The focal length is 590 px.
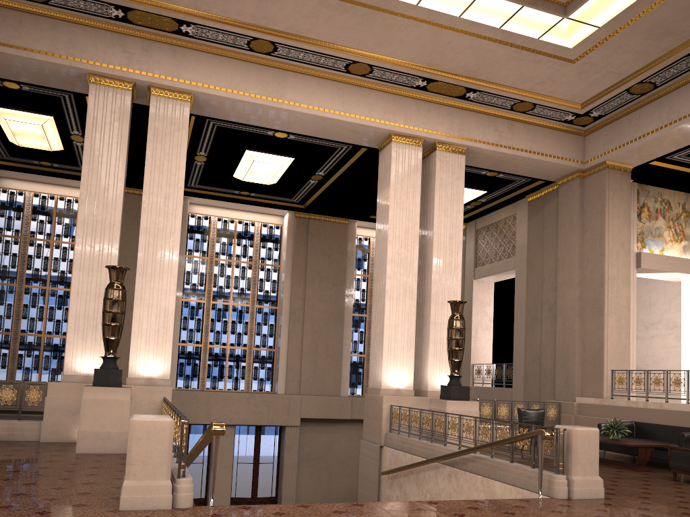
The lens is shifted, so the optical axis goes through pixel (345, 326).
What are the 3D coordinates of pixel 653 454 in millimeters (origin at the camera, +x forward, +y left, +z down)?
(9969, -5177, 2154)

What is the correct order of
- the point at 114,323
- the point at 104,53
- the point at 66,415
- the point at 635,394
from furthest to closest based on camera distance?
1. the point at 635,394
2. the point at 104,53
3. the point at 66,415
4. the point at 114,323

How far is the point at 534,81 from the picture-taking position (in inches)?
465

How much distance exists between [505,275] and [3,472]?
13890mm

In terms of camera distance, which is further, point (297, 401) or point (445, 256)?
point (297, 401)

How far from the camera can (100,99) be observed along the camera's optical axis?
1043cm

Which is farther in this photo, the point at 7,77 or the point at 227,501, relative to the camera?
the point at 227,501

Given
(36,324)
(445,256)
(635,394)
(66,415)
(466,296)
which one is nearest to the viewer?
(66,415)

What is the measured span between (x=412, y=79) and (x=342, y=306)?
8.35 m

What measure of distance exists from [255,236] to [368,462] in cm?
940

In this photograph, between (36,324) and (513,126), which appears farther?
(36,324)

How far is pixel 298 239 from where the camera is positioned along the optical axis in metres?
18.5

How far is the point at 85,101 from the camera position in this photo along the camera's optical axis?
38.9 feet

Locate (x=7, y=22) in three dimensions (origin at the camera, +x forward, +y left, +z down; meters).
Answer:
(9.86, 5.61, -5.06)

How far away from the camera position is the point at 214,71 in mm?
10972

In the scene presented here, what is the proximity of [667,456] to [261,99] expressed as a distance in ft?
31.3

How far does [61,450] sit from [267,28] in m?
7.77

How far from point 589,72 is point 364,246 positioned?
9.69m

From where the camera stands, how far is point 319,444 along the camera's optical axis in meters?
18.6

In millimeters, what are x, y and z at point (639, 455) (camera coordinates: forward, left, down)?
(9471, -4703, 2057)

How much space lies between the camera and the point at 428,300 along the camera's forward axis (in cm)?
1245

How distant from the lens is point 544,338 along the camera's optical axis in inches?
580

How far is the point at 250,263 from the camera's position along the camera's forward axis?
18568mm
